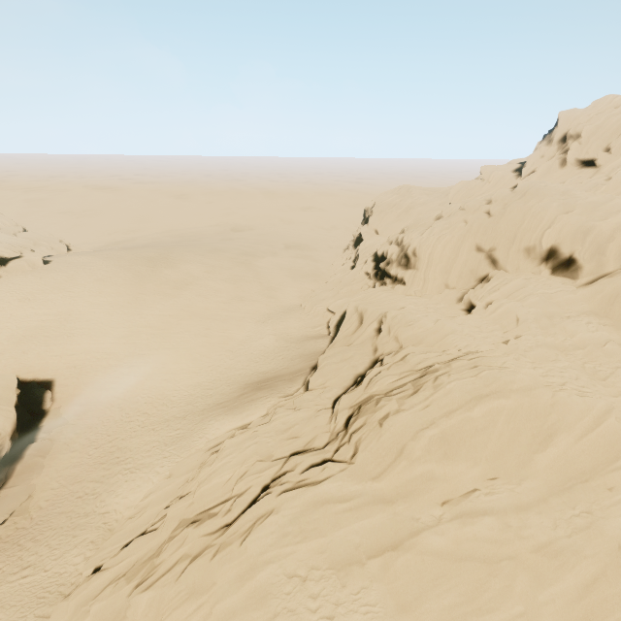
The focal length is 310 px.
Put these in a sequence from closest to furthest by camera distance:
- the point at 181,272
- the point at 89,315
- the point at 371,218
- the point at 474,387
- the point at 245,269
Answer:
1. the point at 474,387
2. the point at 89,315
3. the point at 181,272
4. the point at 245,269
5. the point at 371,218

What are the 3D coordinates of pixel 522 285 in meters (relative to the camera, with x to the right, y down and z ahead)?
(15.86, -1.85, 23.23)

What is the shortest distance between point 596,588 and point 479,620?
14.6 ft

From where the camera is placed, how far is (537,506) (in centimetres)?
1200

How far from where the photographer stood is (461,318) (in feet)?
70.4

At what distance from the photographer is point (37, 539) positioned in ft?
63.0

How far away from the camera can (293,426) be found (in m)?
18.4

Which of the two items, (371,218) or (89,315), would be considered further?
(371,218)

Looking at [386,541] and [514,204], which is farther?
[514,204]

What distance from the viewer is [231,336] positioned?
37125 millimetres

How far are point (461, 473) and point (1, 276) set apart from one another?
5253 cm

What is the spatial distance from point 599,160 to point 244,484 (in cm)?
3860

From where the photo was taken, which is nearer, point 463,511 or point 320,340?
point 463,511

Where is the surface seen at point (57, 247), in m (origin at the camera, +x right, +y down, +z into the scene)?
(-46.10, -11.41, 56.62)

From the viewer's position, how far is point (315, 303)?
4319 cm

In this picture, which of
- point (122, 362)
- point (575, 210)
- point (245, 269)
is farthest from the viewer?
point (245, 269)

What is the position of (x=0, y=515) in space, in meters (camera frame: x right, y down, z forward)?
(-20.00, 13.24, 20.03)

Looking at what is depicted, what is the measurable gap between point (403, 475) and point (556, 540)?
5.55 m

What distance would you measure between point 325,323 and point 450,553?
31020mm

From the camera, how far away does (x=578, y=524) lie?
11.5m

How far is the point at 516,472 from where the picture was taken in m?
12.7

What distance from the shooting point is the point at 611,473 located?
40.7 feet

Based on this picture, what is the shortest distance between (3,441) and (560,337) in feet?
122
